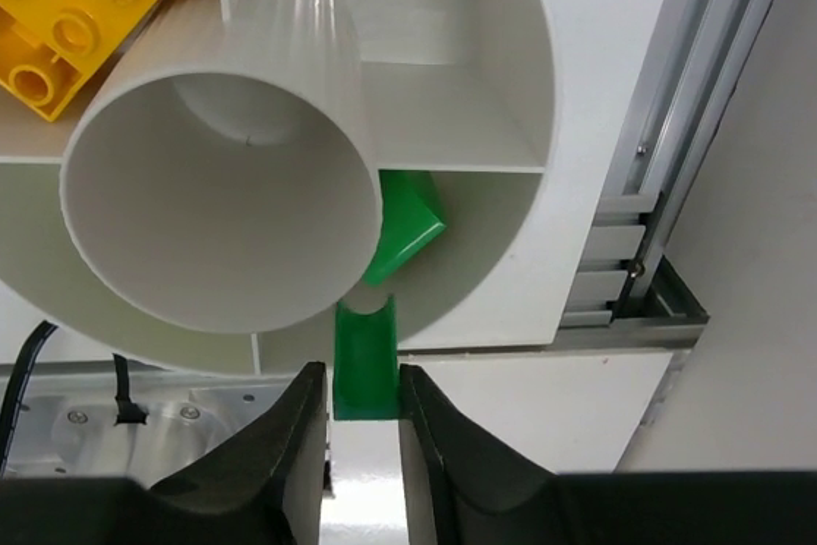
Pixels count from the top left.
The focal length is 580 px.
Which has less clearance from the photo's top edge, the central tube at (223, 204) or the green brick at (366, 358)? The central tube.
To get the green brick at (366, 358) sliding toward the central tube at (223, 204), which side of it do I hit, right or left, camera view? Right.
